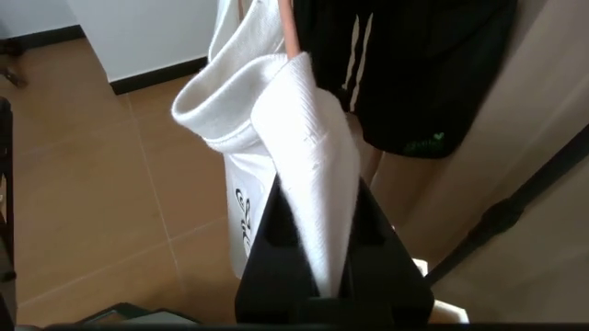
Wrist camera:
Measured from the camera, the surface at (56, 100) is 5.6 ft away.
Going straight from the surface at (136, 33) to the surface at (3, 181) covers 5.3 ft.
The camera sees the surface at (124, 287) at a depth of 3.5 ft.
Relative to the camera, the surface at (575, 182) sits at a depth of 1.8 ft.
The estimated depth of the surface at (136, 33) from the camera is 5.5 ft.
